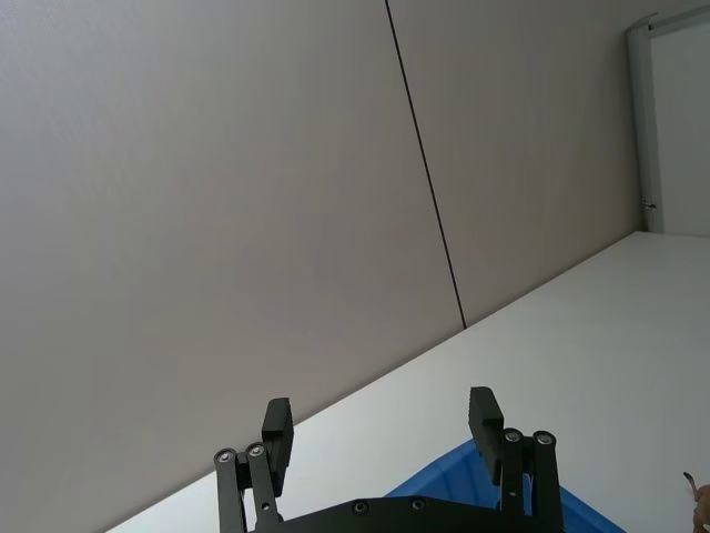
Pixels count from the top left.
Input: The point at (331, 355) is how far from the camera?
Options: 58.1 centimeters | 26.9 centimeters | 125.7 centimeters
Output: 58.1 centimeters
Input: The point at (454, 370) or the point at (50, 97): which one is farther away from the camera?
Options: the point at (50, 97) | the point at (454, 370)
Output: the point at (454, 370)
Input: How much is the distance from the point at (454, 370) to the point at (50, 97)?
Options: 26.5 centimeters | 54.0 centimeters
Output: 54.0 centimeters
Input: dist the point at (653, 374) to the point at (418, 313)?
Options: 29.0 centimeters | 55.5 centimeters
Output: 29.0 centimeters
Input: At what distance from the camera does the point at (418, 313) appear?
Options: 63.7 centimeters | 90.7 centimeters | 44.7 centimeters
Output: 63.7 centimeters
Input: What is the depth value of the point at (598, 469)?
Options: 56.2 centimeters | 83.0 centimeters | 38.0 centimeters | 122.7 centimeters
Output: 38.0 centimeters
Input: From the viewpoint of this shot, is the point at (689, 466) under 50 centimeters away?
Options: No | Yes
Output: Yes
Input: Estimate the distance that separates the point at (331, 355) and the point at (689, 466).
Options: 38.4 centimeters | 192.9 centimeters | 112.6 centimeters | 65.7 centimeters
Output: 38.4 centimeters
